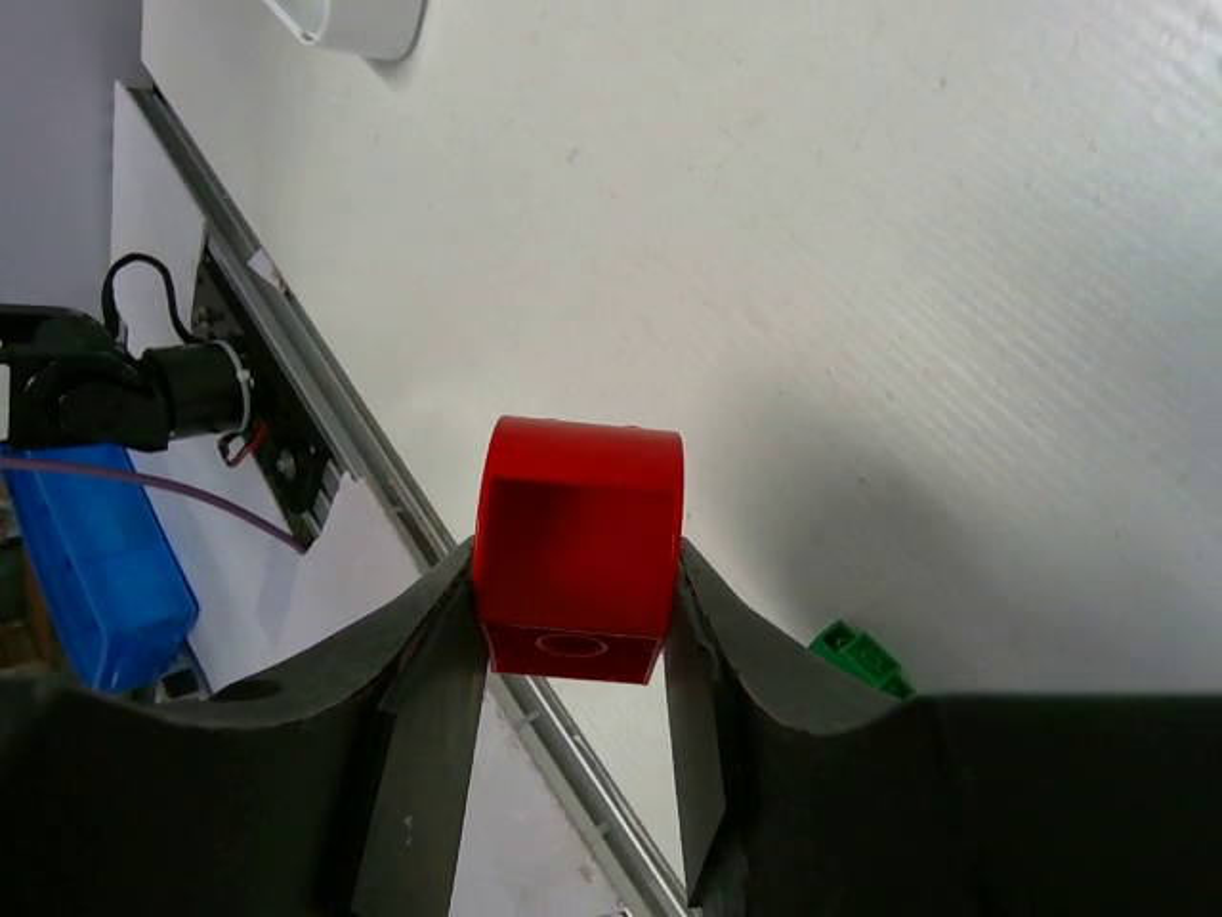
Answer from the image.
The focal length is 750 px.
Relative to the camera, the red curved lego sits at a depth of 4.7 inches.
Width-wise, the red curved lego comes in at 1.3 inches.
